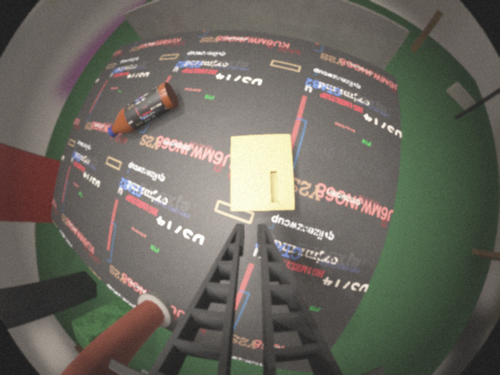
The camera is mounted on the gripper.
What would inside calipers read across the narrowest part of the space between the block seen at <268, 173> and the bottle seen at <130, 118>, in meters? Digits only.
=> 0.153
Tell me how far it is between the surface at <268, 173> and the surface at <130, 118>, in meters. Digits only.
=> 0.309
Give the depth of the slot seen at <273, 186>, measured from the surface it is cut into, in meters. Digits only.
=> 0.017
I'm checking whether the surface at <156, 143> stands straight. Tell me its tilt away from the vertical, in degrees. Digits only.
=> 90
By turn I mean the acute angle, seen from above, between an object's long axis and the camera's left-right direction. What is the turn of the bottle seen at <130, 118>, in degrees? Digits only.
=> 19
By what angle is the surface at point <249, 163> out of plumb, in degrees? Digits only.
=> 90
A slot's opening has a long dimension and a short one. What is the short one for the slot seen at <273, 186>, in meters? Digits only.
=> 0.011
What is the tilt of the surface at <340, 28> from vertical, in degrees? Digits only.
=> 0
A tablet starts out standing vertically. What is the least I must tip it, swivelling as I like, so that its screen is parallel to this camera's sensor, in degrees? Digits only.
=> 81
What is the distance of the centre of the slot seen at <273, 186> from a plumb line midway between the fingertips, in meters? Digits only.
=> 0.056
